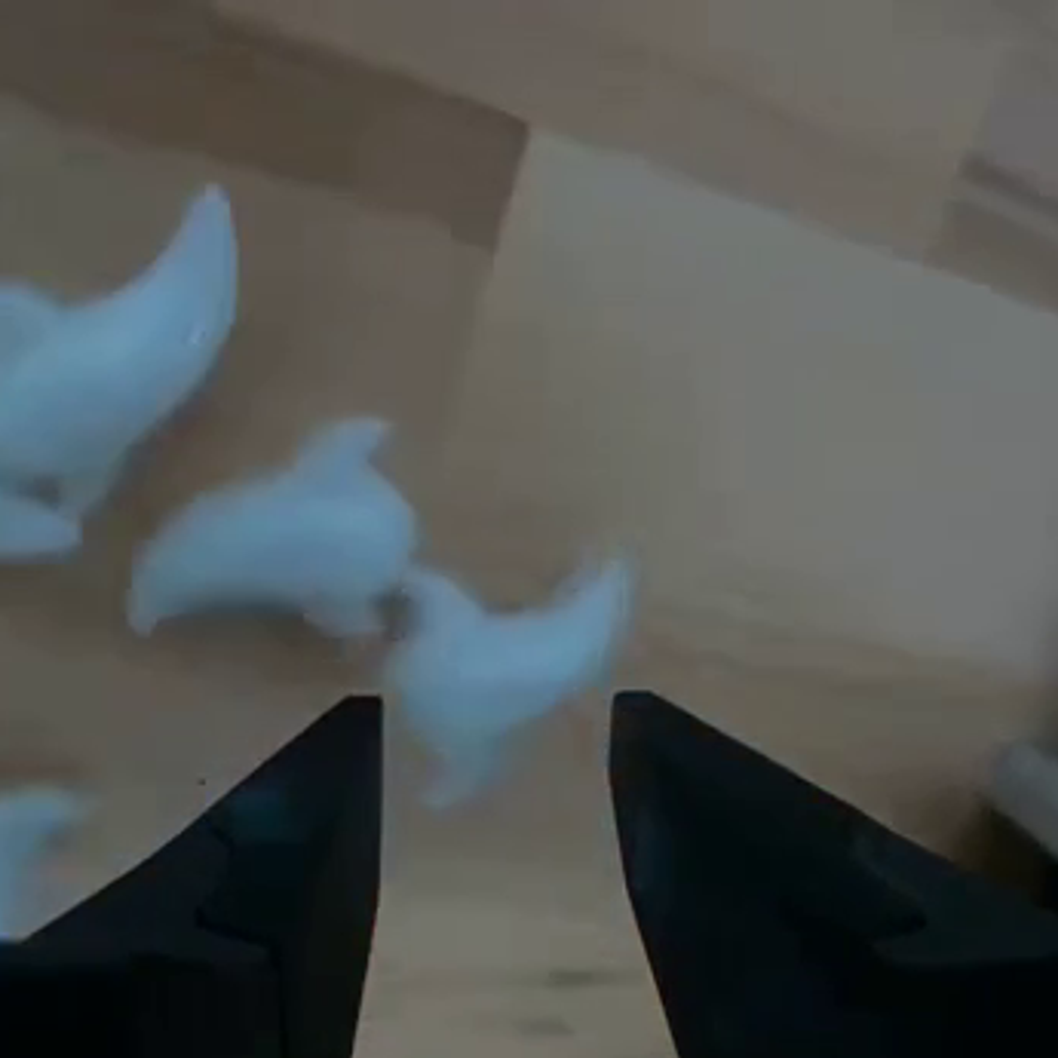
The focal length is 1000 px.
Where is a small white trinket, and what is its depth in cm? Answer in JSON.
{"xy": [84, 369], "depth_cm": 9.4}
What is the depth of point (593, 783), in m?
0.125
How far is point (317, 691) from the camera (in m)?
0.113
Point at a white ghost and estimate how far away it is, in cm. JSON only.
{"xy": [295, 538], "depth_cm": 10.5}
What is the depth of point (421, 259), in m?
0.099
